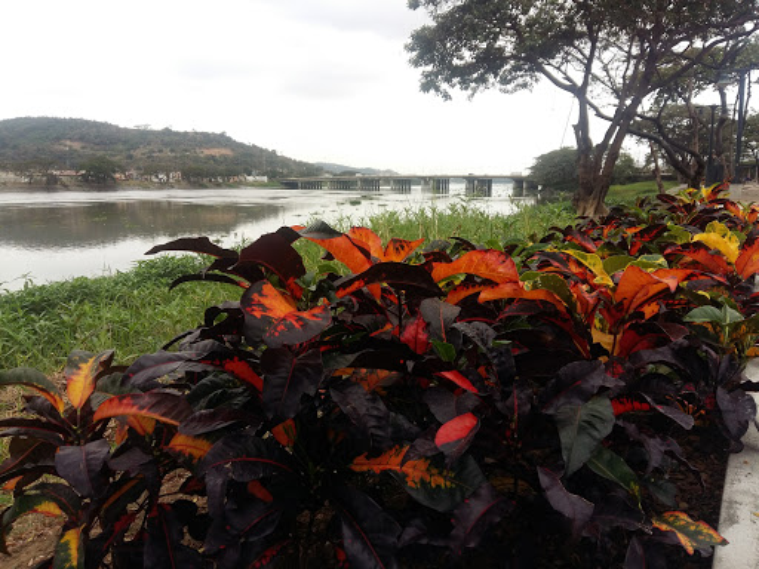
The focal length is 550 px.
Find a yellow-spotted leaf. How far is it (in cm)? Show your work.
Position in the image: (426, 476)
Edges: (355, 460), (476, 488)
Span in pixels = √((476 - 355)² + (488 - 460)²) = 124 px
Physical span ≈ 20.8 cm
Depth = focal length × physical span / span in pixels = 550 × 20.8 / 124 = 92.3 cm
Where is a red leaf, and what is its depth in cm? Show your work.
Position in the image: (147, 406)
Edges: (98, 408), (191, 408)
Span in pixels = 191 - 98 = 93 px
Physical span ≈ 16.0 cm
Depth = focal length × physical span / span in pixels = 550 × 16.0 / 93 = 94.6 cm
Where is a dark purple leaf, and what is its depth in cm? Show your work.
Position in the image: (392, 279)
Edges: (338, 280), (436, 283)
Span in pixels = √((436 - 338)² + (283 - 280)²) = 98 px
Physical span ≈ 17.4 cm
Depth = focal length × physical span / span in pixels = 550 × 17.4 / 98 = 97.7 cm
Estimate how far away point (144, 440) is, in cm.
103.2
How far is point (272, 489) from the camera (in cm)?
97.3
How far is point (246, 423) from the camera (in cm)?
96.2
